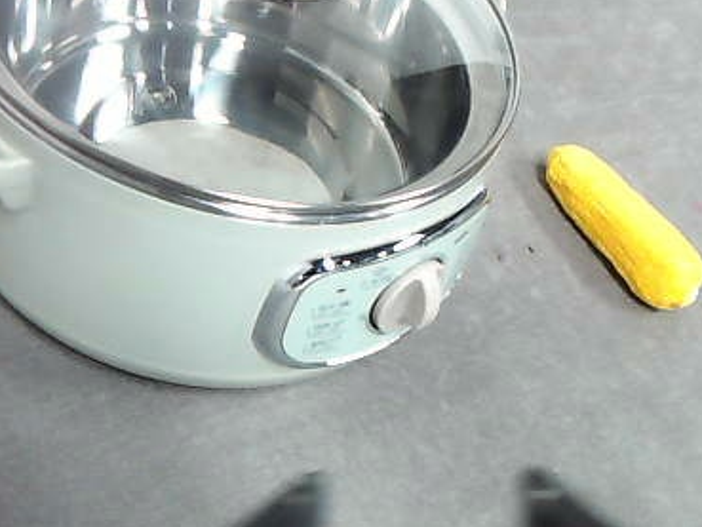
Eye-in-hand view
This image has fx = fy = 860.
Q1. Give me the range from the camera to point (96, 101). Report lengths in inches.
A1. Depth: 18 inches.

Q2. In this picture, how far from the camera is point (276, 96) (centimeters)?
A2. About 49 centimeters from the camera.

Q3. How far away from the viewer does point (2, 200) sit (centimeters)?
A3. It's roughly 32 centimeters from the lens.

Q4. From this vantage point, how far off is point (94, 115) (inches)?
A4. 18 inches, roughly.

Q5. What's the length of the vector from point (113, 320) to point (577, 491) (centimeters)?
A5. Roughly 24 centimeters.

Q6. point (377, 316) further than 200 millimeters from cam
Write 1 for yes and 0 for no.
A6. 1

